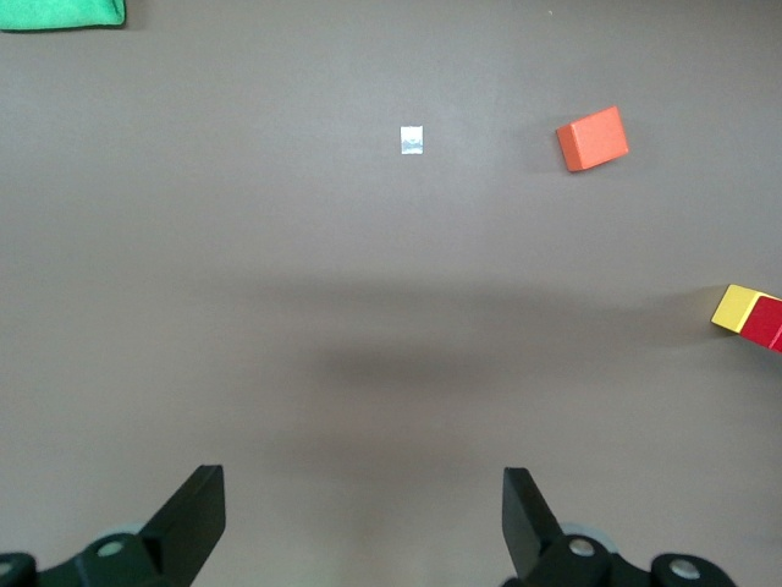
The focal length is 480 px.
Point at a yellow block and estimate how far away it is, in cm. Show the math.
Position in the image: (737, 305)
Edge pixels: (731, 330), (751, 290)
Size in pixels = sqrt((751 - 731)^2 + (330 - 290)^2) = 45 px
True size ≈ 4.9 cm
Depth = focal length * true size / size in pixels = 480 * 4.9 / 45 = 52.3 cm
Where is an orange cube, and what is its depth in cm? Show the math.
Position in the image: (593, 140)
Edge pixels: (585, 117), (602, 163)
Size in pixels = sqrt((602 - 585)^2 + (163 - 117)^2) = 49 px
True size ≈ 5.0 cm
Depth = focal length * true size / size in pixels = 480 * 5.0 / 49 = 49.0 cm
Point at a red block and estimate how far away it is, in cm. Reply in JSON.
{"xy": [761, 329], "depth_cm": 49.4}
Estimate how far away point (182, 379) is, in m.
0.603
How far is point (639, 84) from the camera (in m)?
0.513
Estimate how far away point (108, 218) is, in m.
0.562
